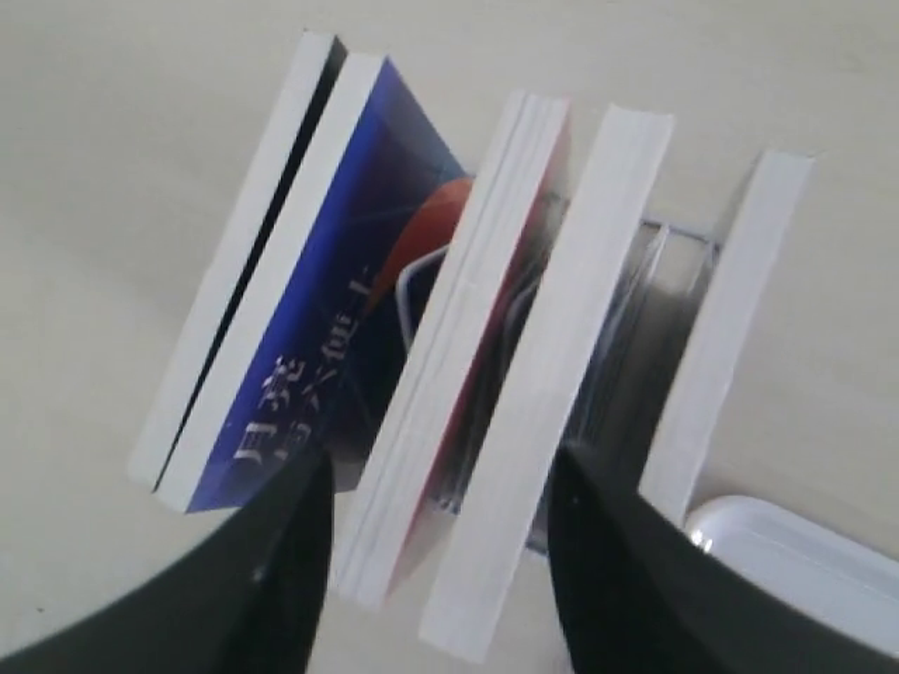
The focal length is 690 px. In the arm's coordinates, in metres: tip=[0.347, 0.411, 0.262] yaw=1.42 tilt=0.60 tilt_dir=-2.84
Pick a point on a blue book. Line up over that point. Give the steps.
Blue book: at (375, 162)
Where the gripper would land: (497, 476)
Offset right in the picture ≈ -0.043 m
Offset up in the picture ≈ 0.093 m
Picture right, in the arm's axes = (cos(yaw), sin(yaw)) = (cos(1.42), sin(1.42)) = (0.150, 0.989)
Picture up, in the arm's axes = (-sin(yaw), cos(yaw)) = (-0.989, 0.150)
Move = offset right × picture right + offset up × picture up = -0.043 × (0.150, 0.989) + 0.093 × (-0.989, 0.150) = (-0.098, -0.029) m
Target = tip + move = (0.347, 0.411) + (-0.098, -0.029) = (0.249, 0.382) m
Distance to move = √((-0.098)² + (-0.029)²) = 0.102 m
Lined up already (within 0.02 m)? 0.102 ≥ 0.02, so no
